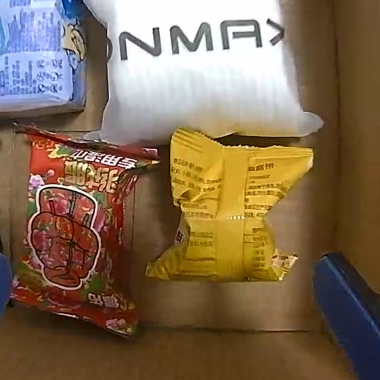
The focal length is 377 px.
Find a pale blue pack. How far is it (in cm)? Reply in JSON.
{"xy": [25, 45], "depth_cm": 19.1}
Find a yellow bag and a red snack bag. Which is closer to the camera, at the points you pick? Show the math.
Yellow bag: pixel (231, 216), depth ~ 18.1 cm
Red snack bag: pixel (79, 228), depth ~ 20.6 cm
Comparison: 18.1 < 20.6
Closer to the camera: yellow bag
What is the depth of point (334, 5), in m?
0.210
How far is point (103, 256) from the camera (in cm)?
20.3
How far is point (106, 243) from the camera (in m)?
0.203
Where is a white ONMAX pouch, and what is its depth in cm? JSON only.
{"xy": [195, 51], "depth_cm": 17.2}
